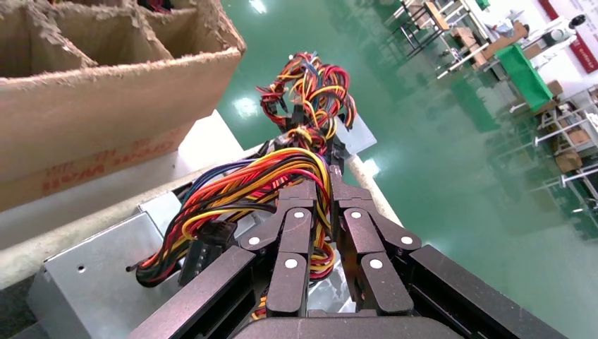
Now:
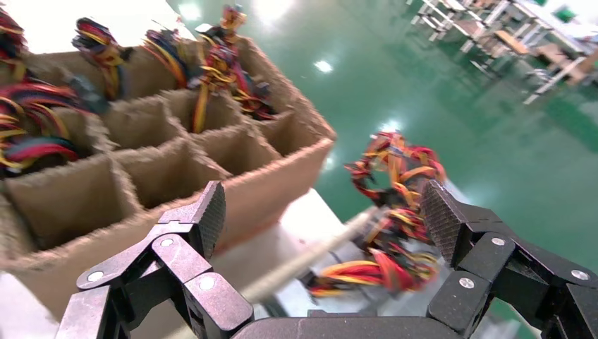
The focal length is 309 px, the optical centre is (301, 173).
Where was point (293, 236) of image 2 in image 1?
[191, 166]
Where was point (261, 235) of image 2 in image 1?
[152, 161]
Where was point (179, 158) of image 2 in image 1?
[14, 29]
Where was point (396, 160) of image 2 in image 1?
[309, 79]
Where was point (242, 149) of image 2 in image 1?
[126, 45]
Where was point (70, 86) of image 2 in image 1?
out of view
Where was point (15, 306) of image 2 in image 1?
out of view
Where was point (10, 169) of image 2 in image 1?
out of view
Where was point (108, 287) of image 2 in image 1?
on the gripper
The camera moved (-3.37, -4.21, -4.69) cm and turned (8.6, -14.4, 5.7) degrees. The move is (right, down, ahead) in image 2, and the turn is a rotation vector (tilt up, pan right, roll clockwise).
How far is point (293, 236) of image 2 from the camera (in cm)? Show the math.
Match in image 1: (191, 166)
Lens distortion: small
Corrected for the turn = (191, 166) rotated by (-8.6, 14.4, -5.7) degrees = (274, 219)
Parallax in x = 274 − 293 = -19 px
Pixels from centre = 274 − 301 = -27 px
Depth = (focal length × move right − pixels from centre × move ahead) / parallax = (309 × (-3.37) − (-27) × (-4.69)) / (-19) = (-1041.33 − 126.63) / (-19) = -1167.96 / (-19) = 61.5 cm
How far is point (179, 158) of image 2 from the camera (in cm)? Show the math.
Match in image 1: (14, 29)
Lens distortion: small
Corrected for the turn = (14, 29) rotated by (-8.6, 14.4, -5.7) degrees = (134, 120)
Parallax in x = 134 − 179 = -45 px
Pixels from centre = 134 − 301 = -167 px
Depth = (focal length × move right − pixels from centre × move ahead) / parallax = (309 × (-3.37) − (-167) × (-4.69)) / (-45) = (-1041.33 − 783.23) / (-45) = -1824.56 / (-45) = 40.5 cm
